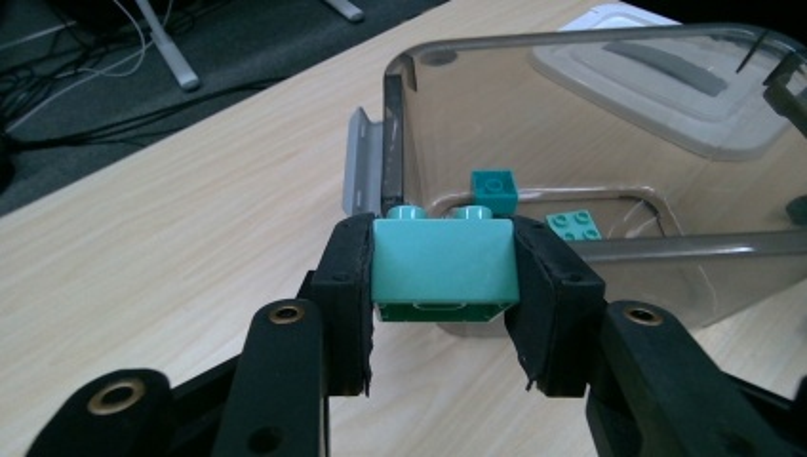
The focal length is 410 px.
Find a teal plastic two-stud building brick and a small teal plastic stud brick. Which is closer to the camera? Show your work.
Teal plastic two-stud building brick: at (444, 277), depth ≈ 9.5 cm
Small teal plastic stud brick: at (493, 189), depth ≈ 32.3 cm
Depths: 9.5 < 32.3
Closer: teal plastic two-stud building brick
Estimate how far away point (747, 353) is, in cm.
25.9
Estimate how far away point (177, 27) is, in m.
1.844
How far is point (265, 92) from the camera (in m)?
0.460
